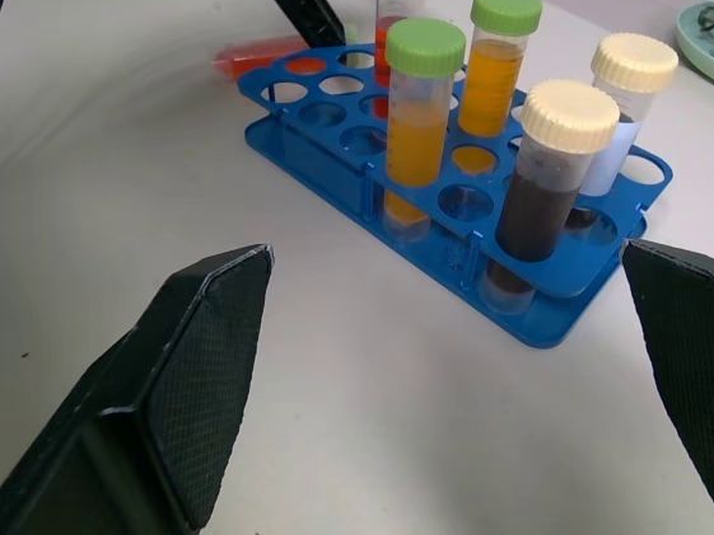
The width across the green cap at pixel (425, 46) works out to 3 centimeters.
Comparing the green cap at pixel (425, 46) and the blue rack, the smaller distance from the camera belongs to the green cap.
